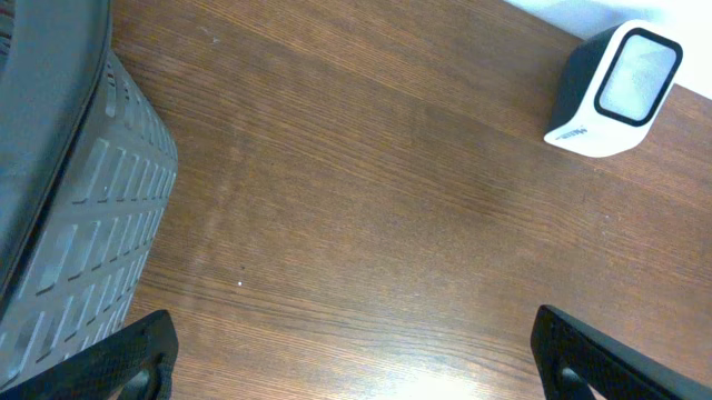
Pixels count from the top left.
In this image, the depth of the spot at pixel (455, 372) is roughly 0.406 m.
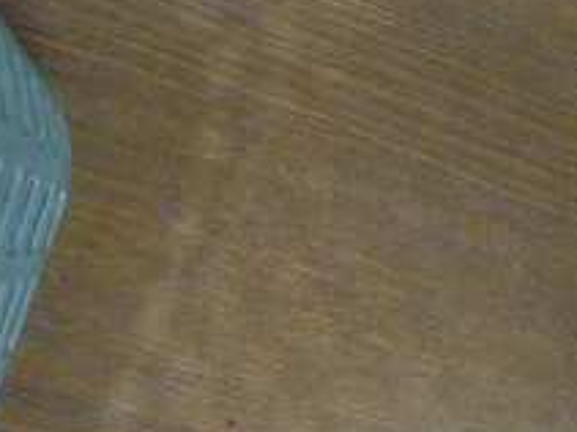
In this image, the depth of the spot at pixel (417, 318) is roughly 0.374 m.
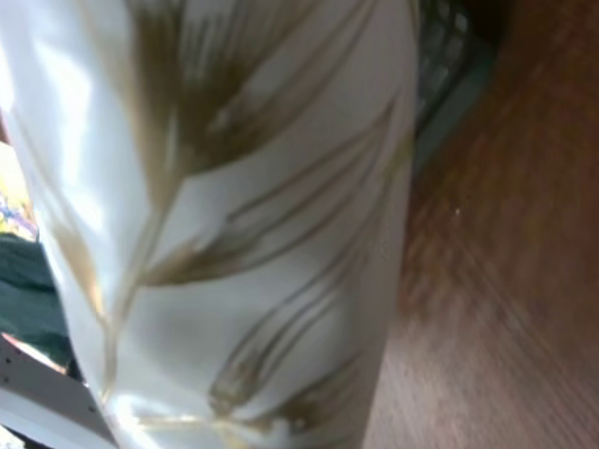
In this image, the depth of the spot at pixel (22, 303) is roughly 0.428 m.
